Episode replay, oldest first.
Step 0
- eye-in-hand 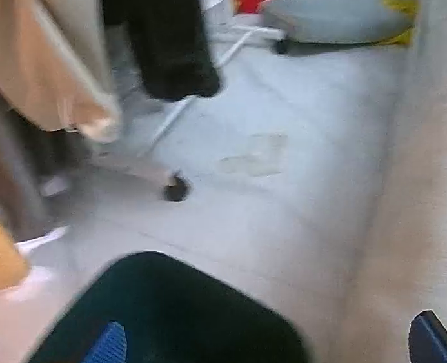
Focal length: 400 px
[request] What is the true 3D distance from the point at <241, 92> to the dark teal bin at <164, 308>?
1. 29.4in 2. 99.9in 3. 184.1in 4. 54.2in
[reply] 1. 29.4in
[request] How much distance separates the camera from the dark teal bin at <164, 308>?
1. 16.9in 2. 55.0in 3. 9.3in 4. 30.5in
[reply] 1. 16.9in
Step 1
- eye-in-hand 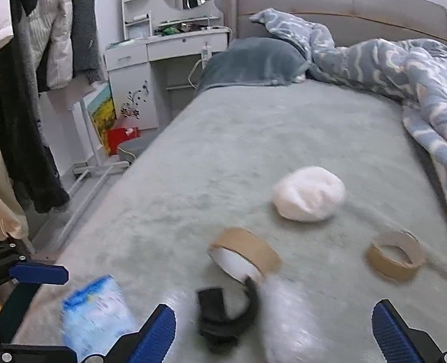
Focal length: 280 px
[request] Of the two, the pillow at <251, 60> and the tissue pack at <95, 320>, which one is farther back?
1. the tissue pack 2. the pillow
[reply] 2. the pillow
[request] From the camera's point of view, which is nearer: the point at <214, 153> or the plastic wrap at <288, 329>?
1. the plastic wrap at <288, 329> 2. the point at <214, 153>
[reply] 1. the plastic wrap at <288, 329>
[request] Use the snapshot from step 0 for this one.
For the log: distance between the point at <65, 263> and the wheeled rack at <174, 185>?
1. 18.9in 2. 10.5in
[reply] 2. 10.5in
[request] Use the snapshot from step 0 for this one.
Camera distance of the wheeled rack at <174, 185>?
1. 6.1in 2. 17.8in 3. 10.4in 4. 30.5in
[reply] 4. 30.5in
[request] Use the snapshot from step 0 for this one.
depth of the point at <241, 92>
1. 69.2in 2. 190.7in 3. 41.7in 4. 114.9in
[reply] 3. 41.7in
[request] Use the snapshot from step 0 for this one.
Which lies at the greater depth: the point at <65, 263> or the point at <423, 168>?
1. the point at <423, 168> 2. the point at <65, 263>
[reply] 2. the point at <65, 263>
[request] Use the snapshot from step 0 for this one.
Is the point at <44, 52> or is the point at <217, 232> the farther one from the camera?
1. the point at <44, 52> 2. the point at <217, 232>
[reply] 2. the point at <217, 232>
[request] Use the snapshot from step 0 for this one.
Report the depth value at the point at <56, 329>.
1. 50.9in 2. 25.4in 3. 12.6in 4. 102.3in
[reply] 3. 12.6in
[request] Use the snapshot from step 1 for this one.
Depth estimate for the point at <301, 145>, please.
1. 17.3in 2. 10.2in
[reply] 1. 17.3in
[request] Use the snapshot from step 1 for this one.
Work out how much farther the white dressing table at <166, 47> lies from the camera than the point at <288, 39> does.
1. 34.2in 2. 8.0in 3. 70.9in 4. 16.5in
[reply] 4. 16.5in
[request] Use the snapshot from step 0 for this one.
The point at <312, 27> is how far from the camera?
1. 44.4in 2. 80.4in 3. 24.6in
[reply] 1. 44.4in
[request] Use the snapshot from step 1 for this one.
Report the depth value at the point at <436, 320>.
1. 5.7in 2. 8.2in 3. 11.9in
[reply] 1. 5.7in
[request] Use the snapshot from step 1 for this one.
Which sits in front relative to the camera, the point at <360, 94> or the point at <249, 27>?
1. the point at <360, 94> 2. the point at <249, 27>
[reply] 1. the point at <360, 94>
